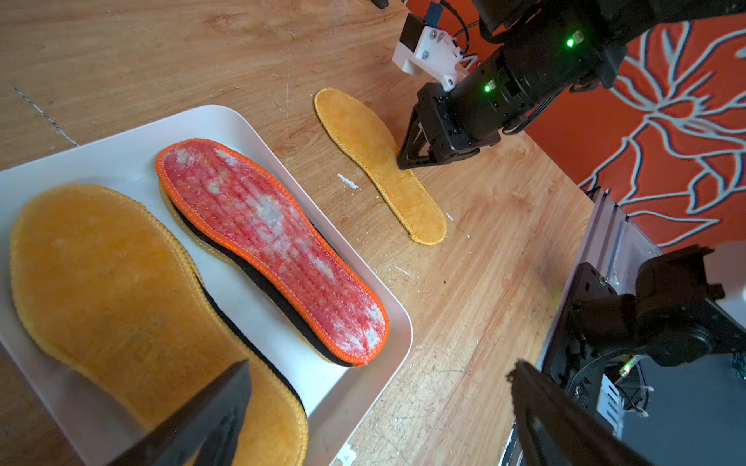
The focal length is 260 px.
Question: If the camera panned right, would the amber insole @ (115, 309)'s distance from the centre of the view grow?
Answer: yes

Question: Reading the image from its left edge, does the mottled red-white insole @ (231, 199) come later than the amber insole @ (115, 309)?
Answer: yes

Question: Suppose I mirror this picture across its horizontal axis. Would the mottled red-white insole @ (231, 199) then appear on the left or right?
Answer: left

